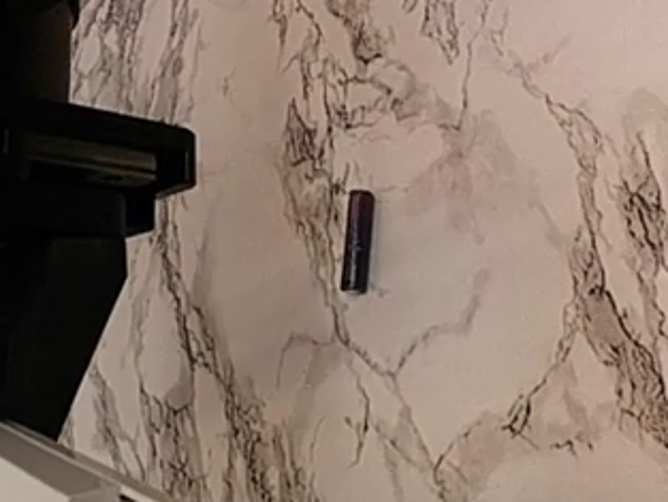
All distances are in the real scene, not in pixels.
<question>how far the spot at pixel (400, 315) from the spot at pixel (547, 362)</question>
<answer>68 millimeters</answer>
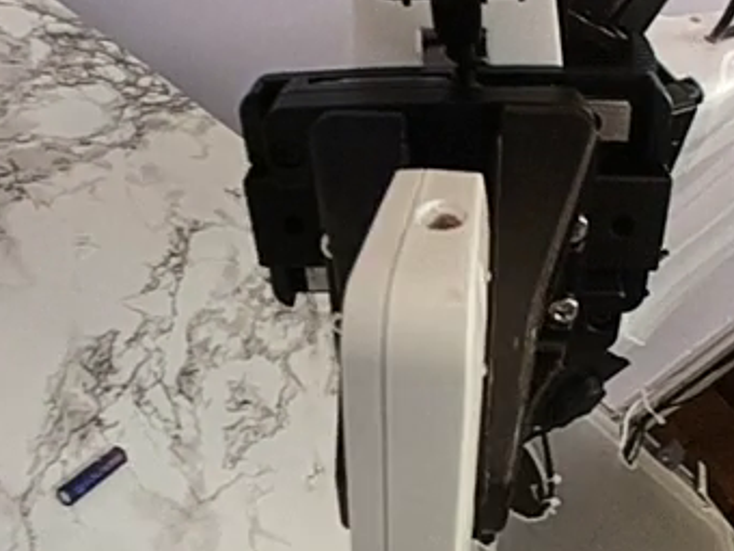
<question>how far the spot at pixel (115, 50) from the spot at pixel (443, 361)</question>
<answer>611 millimeters</answer>
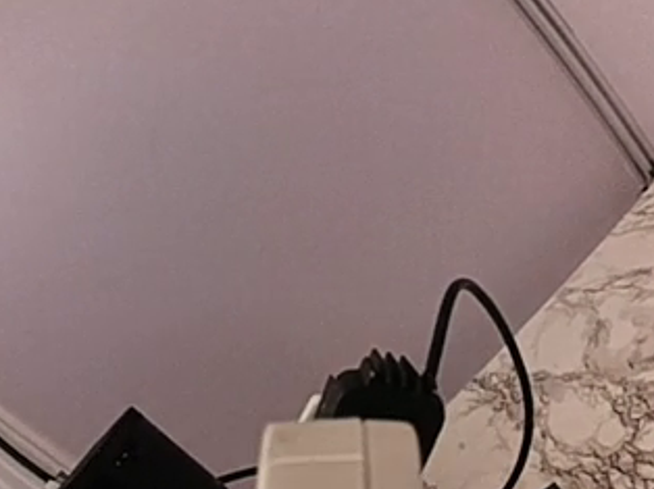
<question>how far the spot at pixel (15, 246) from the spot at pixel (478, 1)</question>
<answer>619 millimeters</answer>
